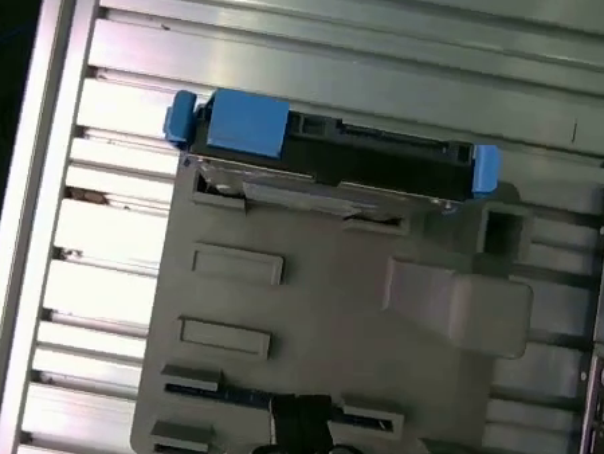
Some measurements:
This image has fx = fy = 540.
Query: What's the depth to the spot at (491, 149) in inches? No need to be exact.
Result: 7 inches
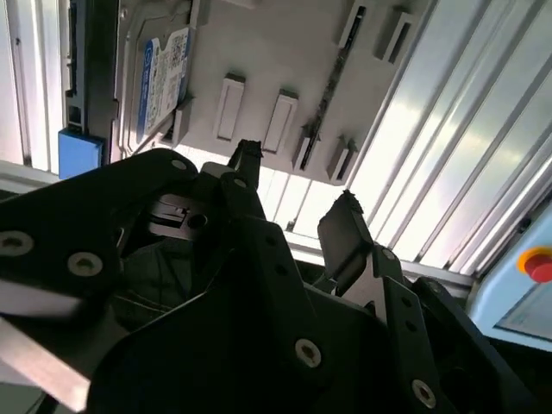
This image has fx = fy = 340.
Query: What's the depth to the spot at (266, 166) in inches? No need to be exact.
Result: 13 inches
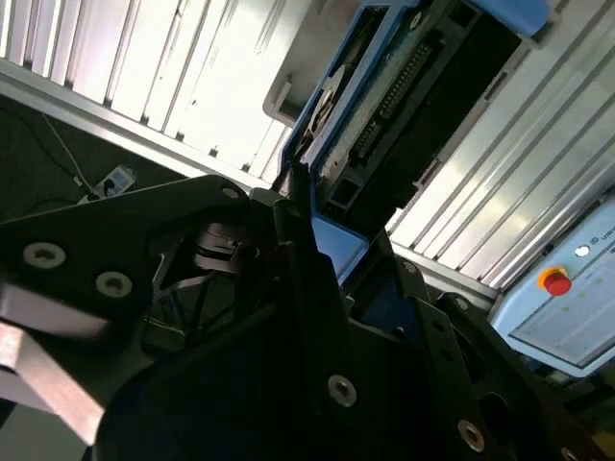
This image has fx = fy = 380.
Query: What's the depth to the spot at (108, 241) in inches? No need to be exact.
Result: 3 inches
